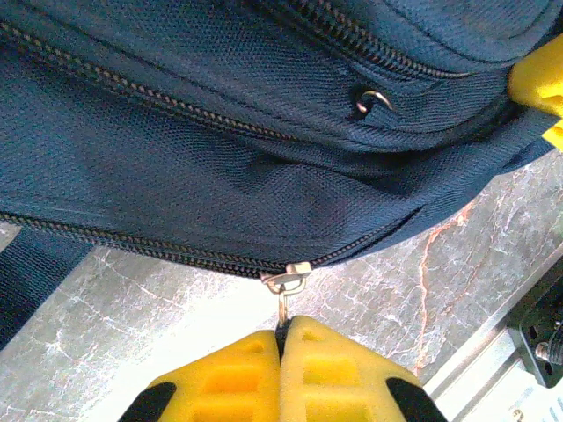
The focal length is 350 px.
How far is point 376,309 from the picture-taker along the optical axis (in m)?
0.204

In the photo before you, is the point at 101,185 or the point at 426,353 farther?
the point at 426,353

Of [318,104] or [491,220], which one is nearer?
[318,104]

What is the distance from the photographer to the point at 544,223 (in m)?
0.256

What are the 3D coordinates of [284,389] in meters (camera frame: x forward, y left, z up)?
(0.060, -0.001, -0.031)

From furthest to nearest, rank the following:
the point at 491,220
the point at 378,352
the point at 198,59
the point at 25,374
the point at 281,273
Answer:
the point at 491,220 → the point at 378,352 → the point at 25,374 → the point at 281,273 → the point at 198,59

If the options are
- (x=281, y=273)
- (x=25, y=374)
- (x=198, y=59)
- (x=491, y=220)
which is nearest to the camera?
(x=198, y=59)

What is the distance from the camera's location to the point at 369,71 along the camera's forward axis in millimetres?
86

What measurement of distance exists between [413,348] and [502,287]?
8.5 centimetres

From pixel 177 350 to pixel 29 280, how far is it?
0.069 metres

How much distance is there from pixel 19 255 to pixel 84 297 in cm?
3.0

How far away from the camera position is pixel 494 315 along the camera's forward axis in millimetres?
242

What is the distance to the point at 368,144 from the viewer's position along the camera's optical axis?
0.096 metres

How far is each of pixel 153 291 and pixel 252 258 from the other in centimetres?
7.9

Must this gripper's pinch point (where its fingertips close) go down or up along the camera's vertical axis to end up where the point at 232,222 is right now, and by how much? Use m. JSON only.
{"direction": "up", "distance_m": 0.032}

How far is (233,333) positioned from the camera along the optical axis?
17.3cm

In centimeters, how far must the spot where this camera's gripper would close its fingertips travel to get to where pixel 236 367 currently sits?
2.5

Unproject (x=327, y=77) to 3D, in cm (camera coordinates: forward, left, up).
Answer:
(8.7, -1.3, 3.4)

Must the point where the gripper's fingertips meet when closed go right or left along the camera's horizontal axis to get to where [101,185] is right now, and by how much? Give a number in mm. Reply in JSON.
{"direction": "left", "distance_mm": 47}

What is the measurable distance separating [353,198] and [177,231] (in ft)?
0.165

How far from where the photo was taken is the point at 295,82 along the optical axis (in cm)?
8.6

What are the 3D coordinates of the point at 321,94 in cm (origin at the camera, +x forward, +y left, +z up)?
(8.9, -1.1, 3.0)

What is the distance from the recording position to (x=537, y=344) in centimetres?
24.9

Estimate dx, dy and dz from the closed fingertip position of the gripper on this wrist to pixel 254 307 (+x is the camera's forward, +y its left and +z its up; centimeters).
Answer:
(8.2, 1.3, -1.4)

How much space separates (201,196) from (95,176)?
0.027 m

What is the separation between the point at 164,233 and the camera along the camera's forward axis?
0.097m

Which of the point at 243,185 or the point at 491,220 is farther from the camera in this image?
the point at 491,220
